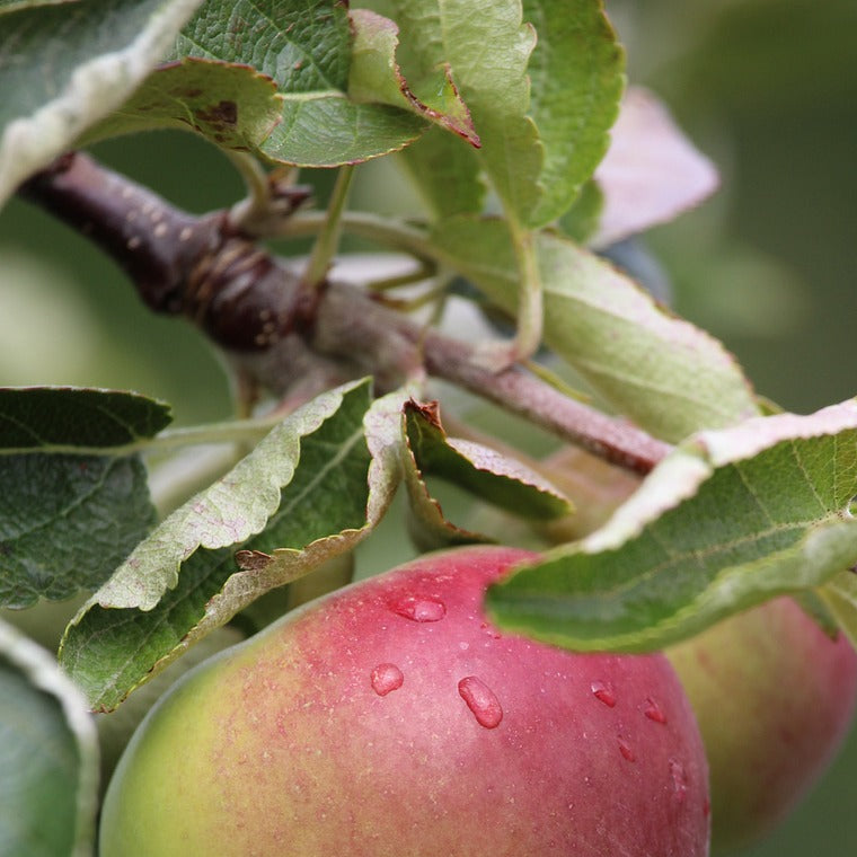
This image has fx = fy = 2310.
Q1. Which one's further back, the tree branch at pixel (298, 309) or the apple at pixel (405, 850)?
A1. tree branch

Q2. Which one's further back, the green leaf at pixel (705, 537) or the leaf stem at pixel (329, 230)?
A2. leaf stem

Q3. i need the depth for the spot at pixel (376, 697)
(in inches) Just the number.
A3. 10.5

Q4. How far away from the viewer does the spot at pixel (370, 801) sit, in inches? Just the number.
A4. 10.3

Q5. Depth to the spot at pixel (838, 427), please. (in inches) Just the number.
A5. 9.7

Q6. How far is the spot at pixel (204, 105) from me, looking through this camera, in inches? Just the number.
A6. 10.5

